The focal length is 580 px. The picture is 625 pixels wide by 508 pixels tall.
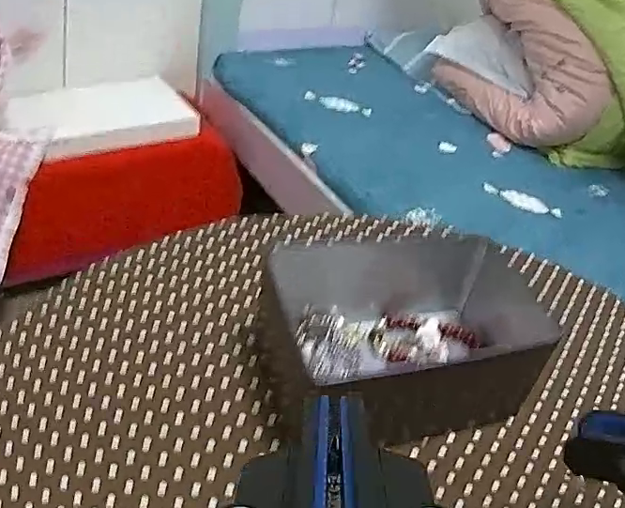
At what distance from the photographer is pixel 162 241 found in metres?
0.408

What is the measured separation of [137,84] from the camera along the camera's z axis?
1.421m

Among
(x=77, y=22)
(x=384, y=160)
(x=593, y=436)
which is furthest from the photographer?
(x=77, y=22)

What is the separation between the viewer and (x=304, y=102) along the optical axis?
1351 mm

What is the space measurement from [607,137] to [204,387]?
1293 millimetres

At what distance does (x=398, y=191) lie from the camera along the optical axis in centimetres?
108.6

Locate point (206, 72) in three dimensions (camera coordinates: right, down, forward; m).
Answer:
(-0.294, -0.501, 1.525)

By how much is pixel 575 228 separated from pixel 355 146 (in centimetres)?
49.2

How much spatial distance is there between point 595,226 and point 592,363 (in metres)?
0.852

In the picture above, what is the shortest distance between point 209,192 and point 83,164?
331 millimetres

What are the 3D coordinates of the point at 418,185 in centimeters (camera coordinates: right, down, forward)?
(20.7, -13.5, 111.8)

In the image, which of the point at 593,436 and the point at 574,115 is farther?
the point at 574,115

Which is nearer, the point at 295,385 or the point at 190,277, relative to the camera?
the point at 295,385

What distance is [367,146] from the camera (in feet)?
3.992

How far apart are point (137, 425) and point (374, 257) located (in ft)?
0.533

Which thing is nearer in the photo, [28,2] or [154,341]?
[154,341]

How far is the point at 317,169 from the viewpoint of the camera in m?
1.142

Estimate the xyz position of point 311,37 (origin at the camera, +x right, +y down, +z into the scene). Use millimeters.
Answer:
(-7, -653, 1654)

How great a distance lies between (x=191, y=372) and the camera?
0.318 metres

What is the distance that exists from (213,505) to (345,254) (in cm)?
15.3

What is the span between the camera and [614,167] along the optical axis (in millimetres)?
1377

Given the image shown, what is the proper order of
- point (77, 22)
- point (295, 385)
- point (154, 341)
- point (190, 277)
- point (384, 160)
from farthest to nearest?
point (77, 22)
point (384, 160)
point (190, 277)
point (154, 341)
point (295, 385)

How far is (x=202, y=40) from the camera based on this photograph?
1485 mm
